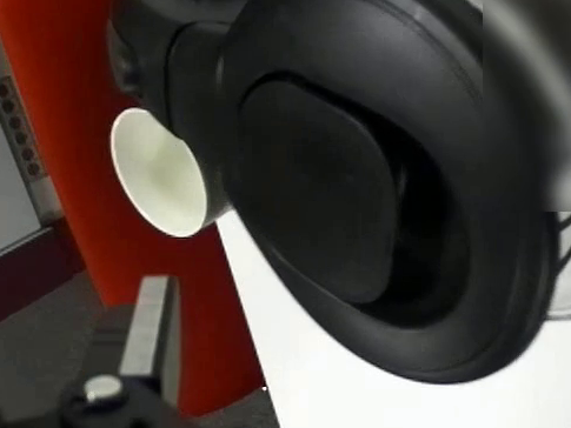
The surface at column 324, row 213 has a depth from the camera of 204 mm.
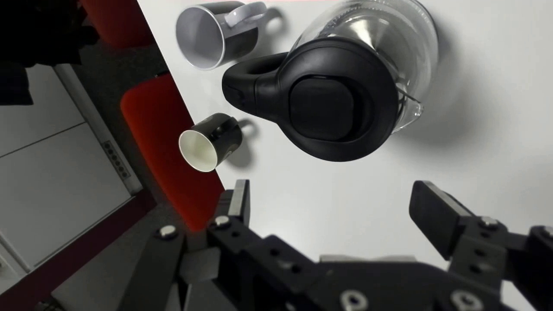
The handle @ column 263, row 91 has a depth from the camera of 271 mm.
